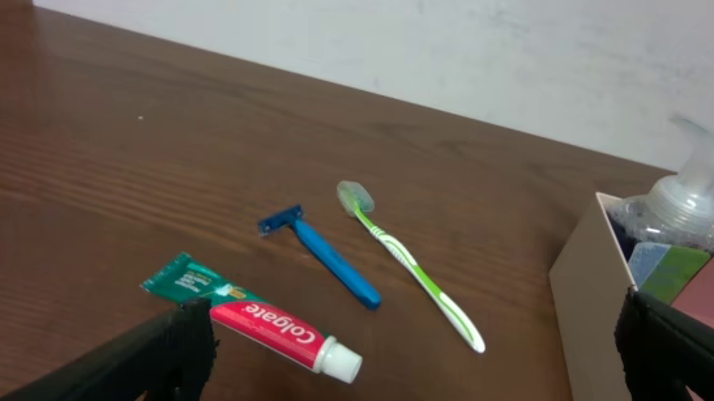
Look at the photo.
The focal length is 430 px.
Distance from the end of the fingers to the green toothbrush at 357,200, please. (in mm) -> ~291 millimetres
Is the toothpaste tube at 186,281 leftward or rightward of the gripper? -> left
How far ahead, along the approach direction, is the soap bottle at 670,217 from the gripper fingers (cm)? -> ~17.2 centimetres
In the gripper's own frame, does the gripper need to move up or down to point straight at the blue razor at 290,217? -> down
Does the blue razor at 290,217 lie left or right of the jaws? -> left
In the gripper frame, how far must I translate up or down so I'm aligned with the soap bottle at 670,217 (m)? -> down by 0.084 metres
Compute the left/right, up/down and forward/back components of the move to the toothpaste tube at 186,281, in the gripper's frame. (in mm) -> left by 144 millimetres, down by 115 millimetres, forward by 142 millimetres
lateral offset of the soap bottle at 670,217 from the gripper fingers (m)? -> right by 0.178 metres
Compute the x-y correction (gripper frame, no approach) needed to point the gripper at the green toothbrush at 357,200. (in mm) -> left by 46 millimetres, down by 123 millimetres
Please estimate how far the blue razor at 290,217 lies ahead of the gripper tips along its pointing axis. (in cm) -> ~22.2 centimetres
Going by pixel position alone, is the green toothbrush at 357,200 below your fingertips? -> no
